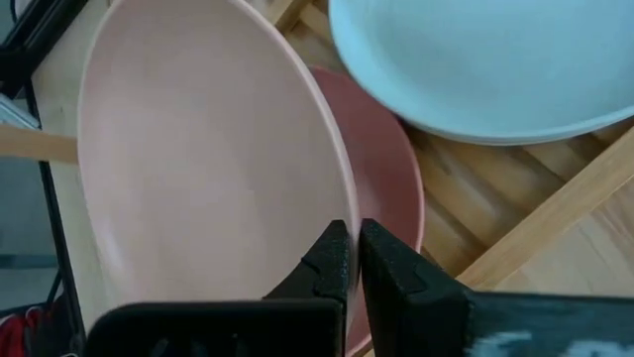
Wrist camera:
Q1. Between the point at x=70, y=23 and the point at x=545, y=191, which is nearer the lens?
A1. Between the point at x=545, y=191 and the point at x=70, y=23, the one that comes first in depth is the point at x=545, y=191.

Q2. Which one is more distant from the lens: the point at x=262, y=313 or the point at x=323, y=44?
A2. Of the point at x=262, y=313 and the point at x=323, y=44, the one with the larger depth is the point at x=323, y=44.

Q3. between the point at x=387, y=212 and the point at x=220, y=171 which is further from camera
A3. In this photo, of the point at x=387, y=212 and the point at x=220, y=171, the more distant one is the point at x=387, y=212.

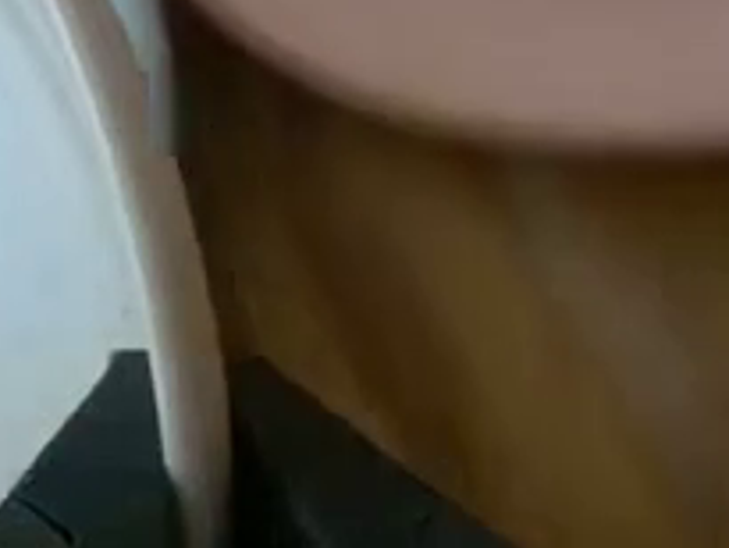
Q4. Between the point at x=1, y=183 and the point at x=510, y=414, which is nearer the lens?
A4. Between the point at x=510, y=414 and the point at x=1, y=183, the one that comes first in depth is the point at x=1, y=183.

Q5. between the point at x=549, y=300 and the point at x=1, y=172 which is further from camera
A5. In this photo, of the point at x=549, y=300 and the point at x=1, y=172, the more distant one is the point at x=549, y=300.

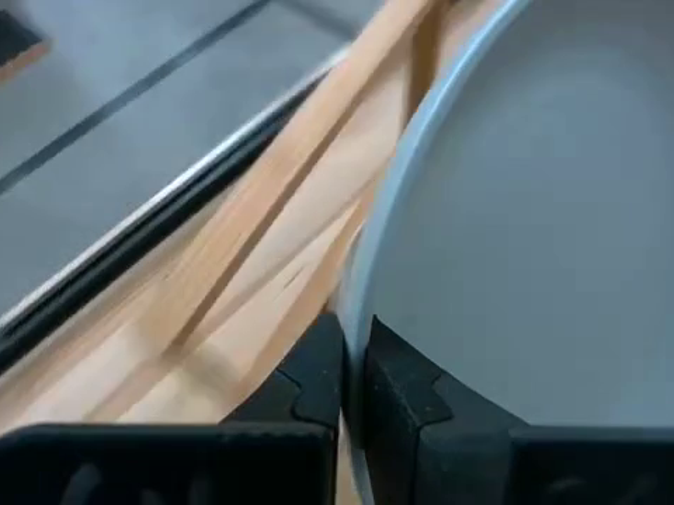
Q6. Between the point at x=243, y=378 and the point at x=371, y=357, which is nearer the lens?
A6. Between the point at x=371, y=357 and the point at x=243, y=378, the one that comes first in depth is the point at x=371, y=357.

Q7. between the point at x=226, y=340 and the point at x=89, y=75 which is further from camera
A7. In this photo, of the point at x=226, y=340 and the point at x=89, y=75, the more distant one is the point at x=89, y=75.

